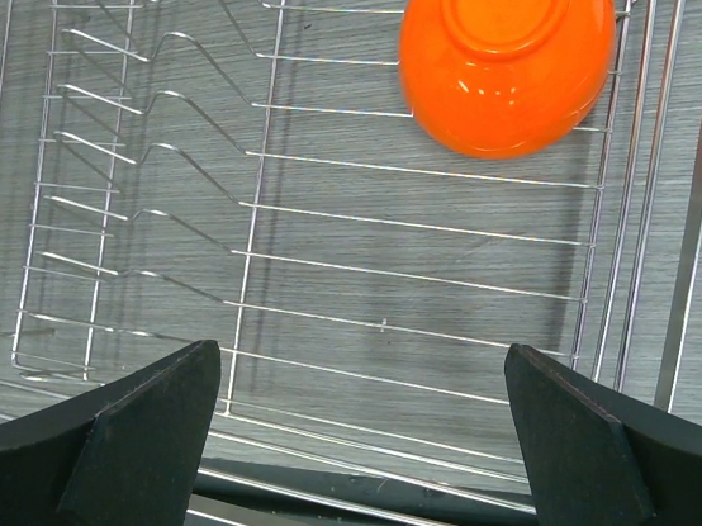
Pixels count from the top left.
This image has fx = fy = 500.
What lateral offset separates the bowl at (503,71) from the gripper's fingertips? Answer: Right: 60 mm.
